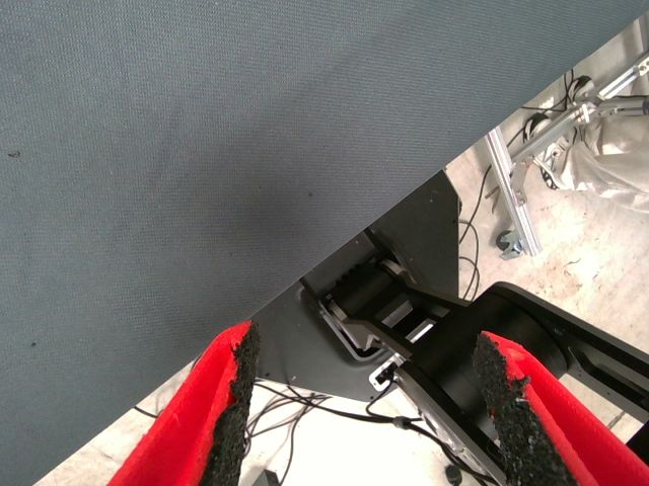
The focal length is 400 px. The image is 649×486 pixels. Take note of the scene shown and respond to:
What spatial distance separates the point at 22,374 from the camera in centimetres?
13.5

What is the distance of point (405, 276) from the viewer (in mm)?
807

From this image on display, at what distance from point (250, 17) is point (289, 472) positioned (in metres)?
1.462

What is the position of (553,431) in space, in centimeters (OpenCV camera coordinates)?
(3.8, 3.2, 6.7)

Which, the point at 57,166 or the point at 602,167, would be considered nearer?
the point at 57,166

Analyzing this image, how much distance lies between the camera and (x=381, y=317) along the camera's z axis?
0.750m

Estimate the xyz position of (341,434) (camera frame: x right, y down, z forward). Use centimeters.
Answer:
(3.4, 65.3, 136.2)

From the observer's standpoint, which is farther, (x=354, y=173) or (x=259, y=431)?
(x=259, y=431)

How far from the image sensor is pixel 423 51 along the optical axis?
159 millimetres

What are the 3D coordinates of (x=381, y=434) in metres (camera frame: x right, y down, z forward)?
(0.184, 0.688, 1.435)

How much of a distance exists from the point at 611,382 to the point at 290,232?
15.85 inches

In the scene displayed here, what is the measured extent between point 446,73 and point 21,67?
150 mm

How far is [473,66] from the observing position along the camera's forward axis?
16.9 cm

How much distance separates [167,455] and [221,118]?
0.110 metres

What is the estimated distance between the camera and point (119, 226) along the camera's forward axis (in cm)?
13.4

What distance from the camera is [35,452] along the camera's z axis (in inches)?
5.65

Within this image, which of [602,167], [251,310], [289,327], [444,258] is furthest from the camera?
[602,167]

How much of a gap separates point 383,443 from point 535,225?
3.249 feet

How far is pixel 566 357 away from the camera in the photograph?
1.411 feet

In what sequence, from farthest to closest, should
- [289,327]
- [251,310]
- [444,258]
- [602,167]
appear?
[602,167] → [444,258] → [289,327] → [251,310]

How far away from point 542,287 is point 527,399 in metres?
1.700

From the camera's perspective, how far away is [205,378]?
75 mm

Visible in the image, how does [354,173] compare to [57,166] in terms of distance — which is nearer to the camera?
[57,166]
